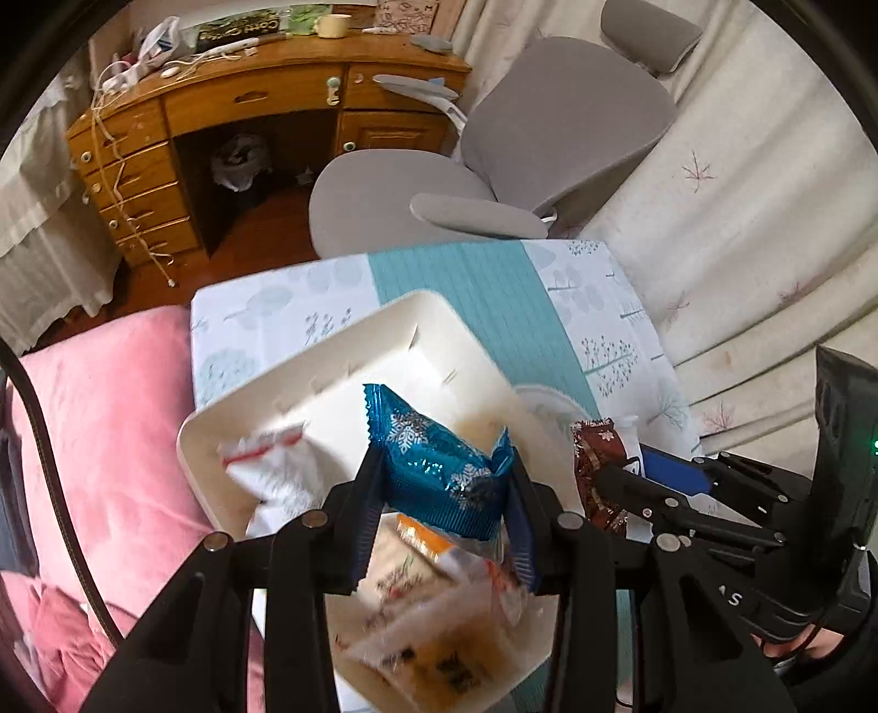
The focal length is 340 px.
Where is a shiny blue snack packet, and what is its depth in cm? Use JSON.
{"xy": [443, 484], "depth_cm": 10.1}
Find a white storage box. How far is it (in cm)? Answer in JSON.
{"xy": [416, 347], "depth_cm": 34.8}
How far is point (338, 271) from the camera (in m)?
0.364
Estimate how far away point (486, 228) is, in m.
0.439
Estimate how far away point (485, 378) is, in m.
0.283
